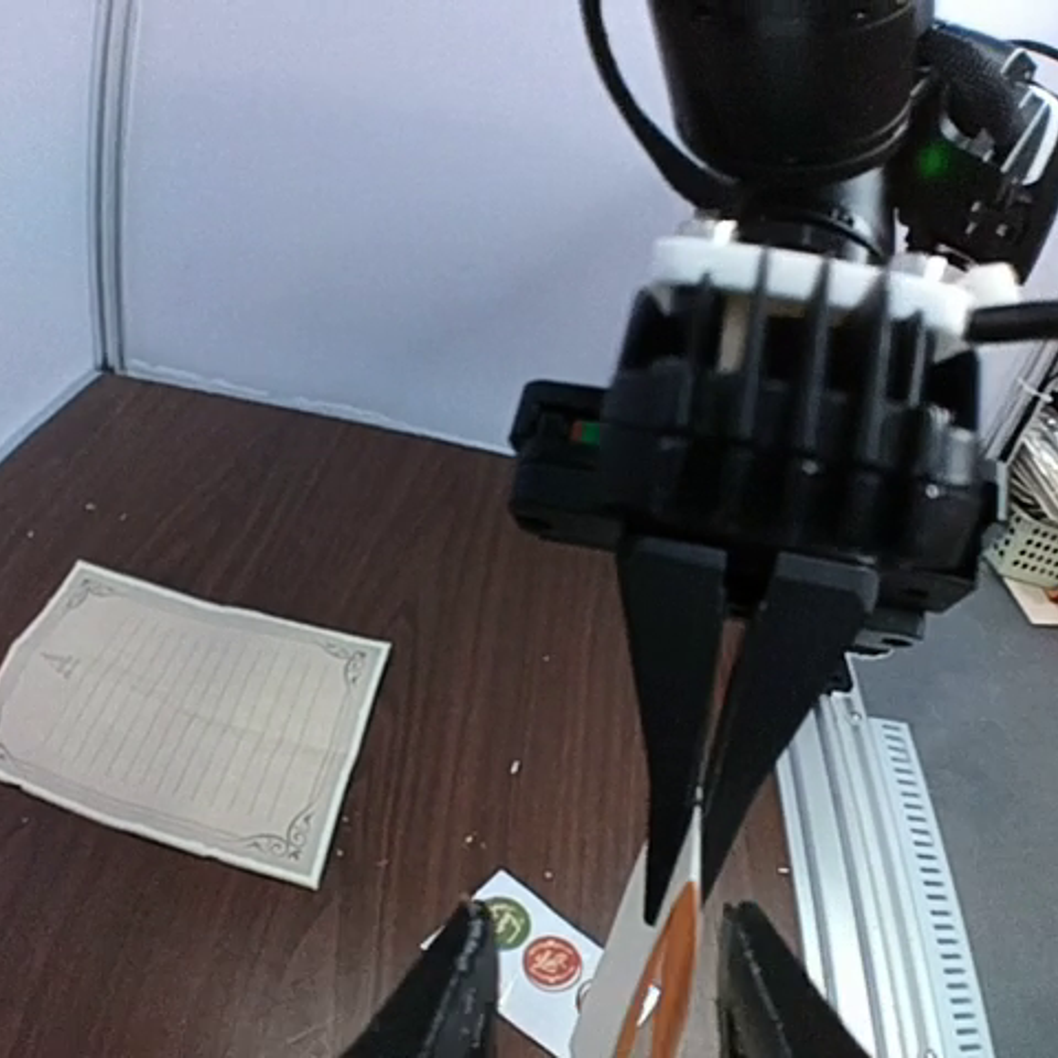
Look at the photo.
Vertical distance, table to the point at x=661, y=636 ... 29.6 centimetres
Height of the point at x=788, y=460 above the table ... 32.8 centimetres
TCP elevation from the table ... 28.9 centimetres
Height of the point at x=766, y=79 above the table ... 39.0 centimetres
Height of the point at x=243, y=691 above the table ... 0.0 centimetres
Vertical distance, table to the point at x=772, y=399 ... 33.6 centimetres
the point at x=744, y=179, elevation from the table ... 36.7 centimetres
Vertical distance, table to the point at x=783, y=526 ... 31.8 centimetres
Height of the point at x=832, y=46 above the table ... 40.0 centimetres
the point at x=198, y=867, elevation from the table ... 0.0 centimetres
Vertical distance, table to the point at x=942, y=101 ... 40.5 centimetres
